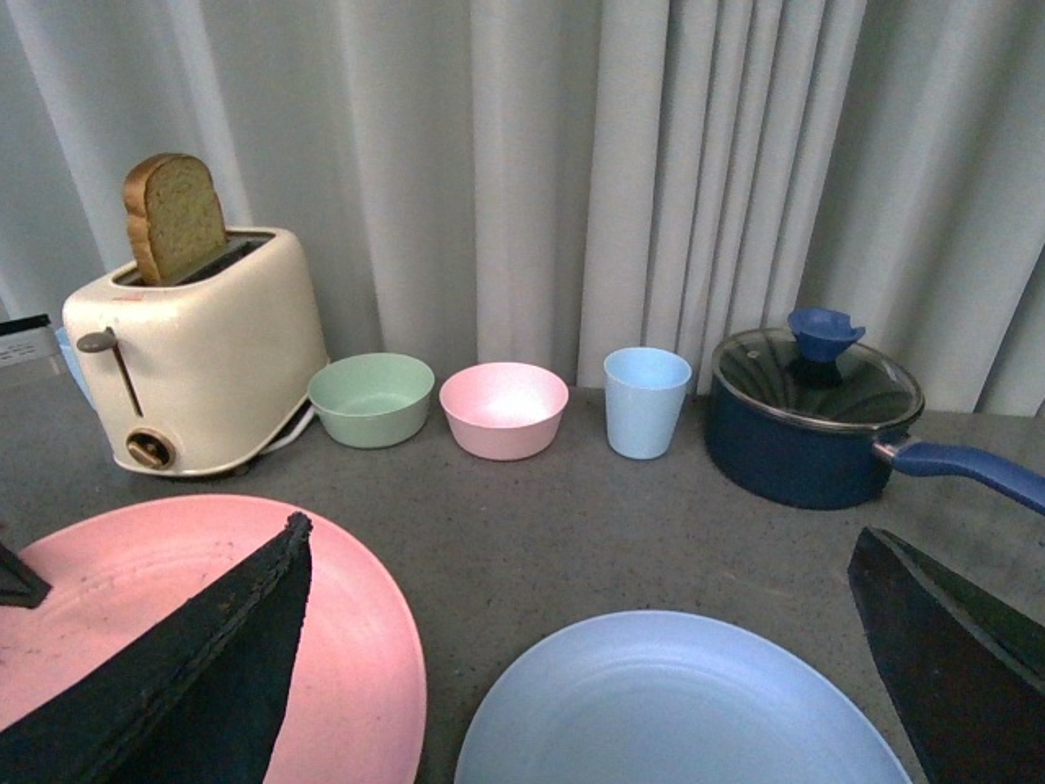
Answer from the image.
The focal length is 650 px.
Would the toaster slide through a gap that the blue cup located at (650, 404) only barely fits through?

No.

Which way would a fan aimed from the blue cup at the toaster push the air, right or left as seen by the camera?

Left.

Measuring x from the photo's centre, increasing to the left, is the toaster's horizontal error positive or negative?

Positive.

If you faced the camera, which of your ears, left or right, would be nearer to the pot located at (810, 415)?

Left.

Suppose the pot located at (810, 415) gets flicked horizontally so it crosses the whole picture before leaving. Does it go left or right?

Left.

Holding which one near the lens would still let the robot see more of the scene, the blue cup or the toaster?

The blue cup.

